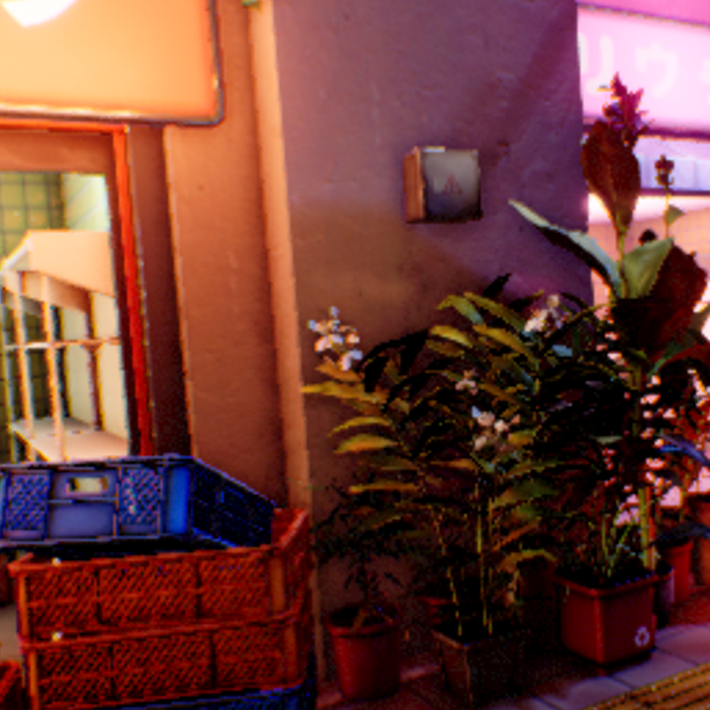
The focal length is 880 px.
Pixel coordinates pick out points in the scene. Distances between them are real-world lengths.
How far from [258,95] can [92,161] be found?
75 centimetres

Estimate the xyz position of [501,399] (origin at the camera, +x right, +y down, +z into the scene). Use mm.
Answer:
(644, 187, 3709)

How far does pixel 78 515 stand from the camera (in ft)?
9.56

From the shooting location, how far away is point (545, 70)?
4.33 meters

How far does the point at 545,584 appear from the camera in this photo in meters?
3.79

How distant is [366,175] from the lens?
3954 mm

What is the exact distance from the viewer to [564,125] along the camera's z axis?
4380mm

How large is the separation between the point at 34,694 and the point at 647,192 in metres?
6.50

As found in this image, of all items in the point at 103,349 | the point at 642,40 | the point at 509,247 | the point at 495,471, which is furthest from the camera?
the point at 642,40

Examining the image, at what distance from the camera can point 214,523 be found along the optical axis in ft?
10.1

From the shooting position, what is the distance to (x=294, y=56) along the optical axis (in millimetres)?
3825

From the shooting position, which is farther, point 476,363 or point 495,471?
point 476,363

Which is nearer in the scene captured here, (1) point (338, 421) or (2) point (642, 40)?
(1) point (338, 421)

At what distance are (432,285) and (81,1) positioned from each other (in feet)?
5.94

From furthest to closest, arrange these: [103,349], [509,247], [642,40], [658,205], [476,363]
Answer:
[658,205] → [642,40] → [103,349] → [509,247] → [476,363]

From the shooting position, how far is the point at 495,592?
135 inches

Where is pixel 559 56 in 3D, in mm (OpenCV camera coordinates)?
(1053, -1506, 4368)

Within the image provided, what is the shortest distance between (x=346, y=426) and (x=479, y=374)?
2.96 ft

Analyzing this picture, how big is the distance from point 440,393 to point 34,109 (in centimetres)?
191

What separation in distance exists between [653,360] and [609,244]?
6348 mm

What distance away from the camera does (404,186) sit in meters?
4.02

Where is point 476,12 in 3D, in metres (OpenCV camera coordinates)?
(0.60, -1.62, 4.17)

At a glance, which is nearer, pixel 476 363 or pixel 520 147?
pixel 476 363
